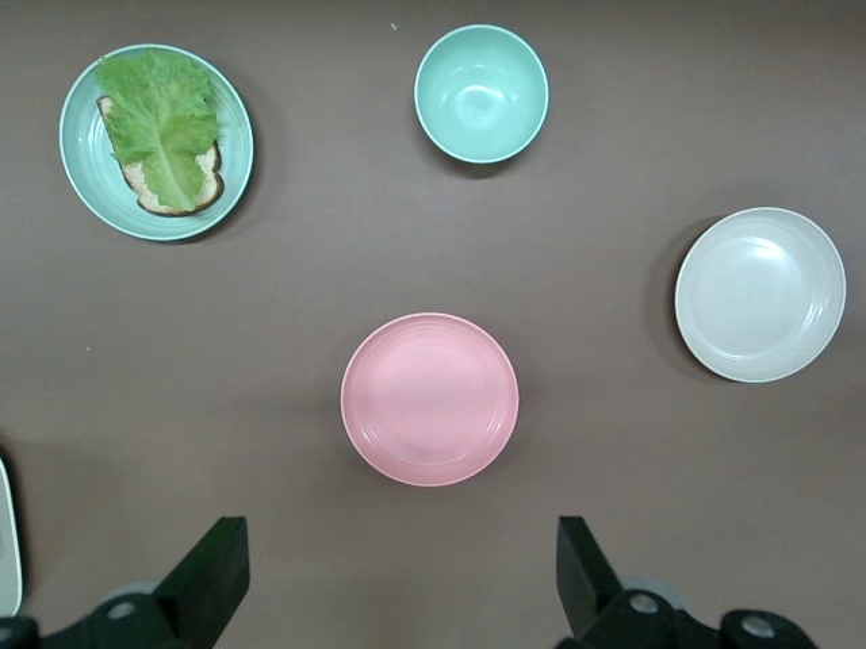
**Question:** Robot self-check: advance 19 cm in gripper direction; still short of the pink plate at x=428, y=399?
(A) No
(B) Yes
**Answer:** (B)

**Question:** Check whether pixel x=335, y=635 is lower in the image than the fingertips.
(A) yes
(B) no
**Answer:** (A)

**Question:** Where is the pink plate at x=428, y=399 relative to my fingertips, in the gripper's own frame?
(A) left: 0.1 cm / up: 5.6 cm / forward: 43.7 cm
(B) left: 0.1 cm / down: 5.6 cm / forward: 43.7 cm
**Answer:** (B)

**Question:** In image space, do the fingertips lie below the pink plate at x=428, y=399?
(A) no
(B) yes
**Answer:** (B)

